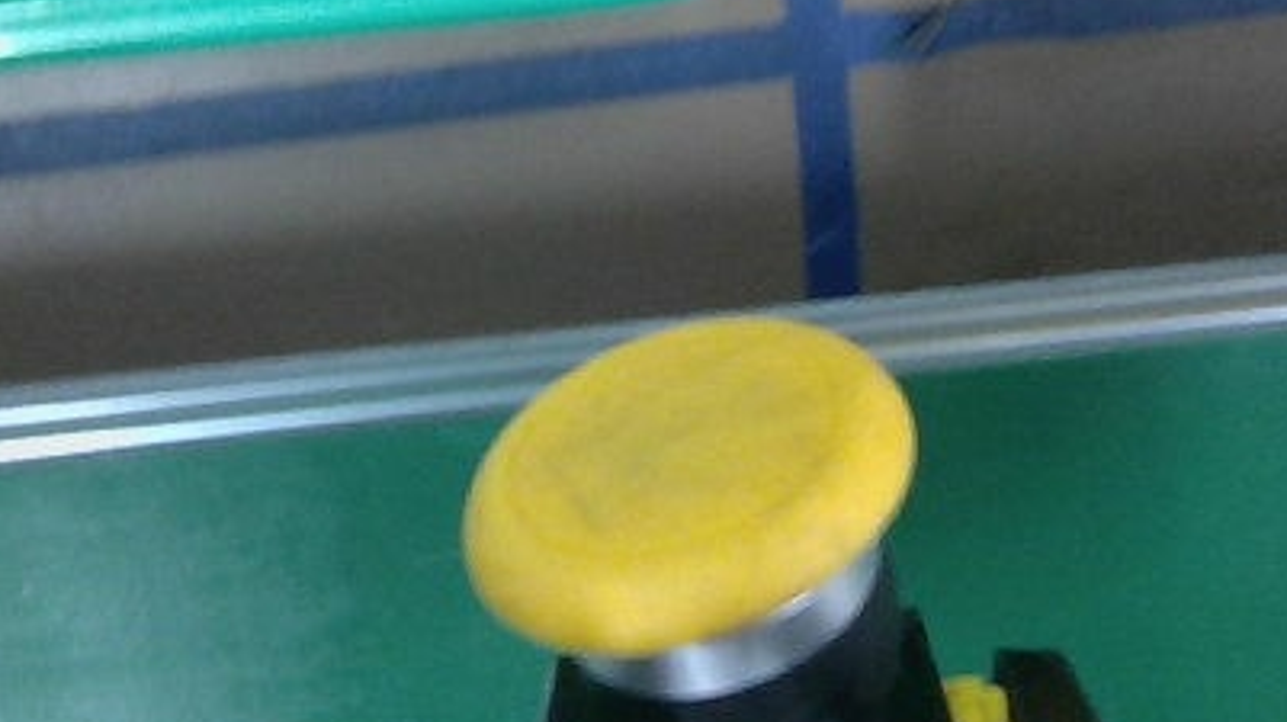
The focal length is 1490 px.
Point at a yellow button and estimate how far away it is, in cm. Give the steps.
Location: (707, 470)
Edge pixels: (468, 551), (910, 418)
Span in the image = √((910 - 468)² + (551 - 418)²) = 462 px
Real span ≈ 4.5 cm
Depth = focal length × real span / span in the image = 1490 × 4.5 / 462 = 14.5 cm
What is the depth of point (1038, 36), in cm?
26.4
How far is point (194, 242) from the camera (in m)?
0.262
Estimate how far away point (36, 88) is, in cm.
25.4
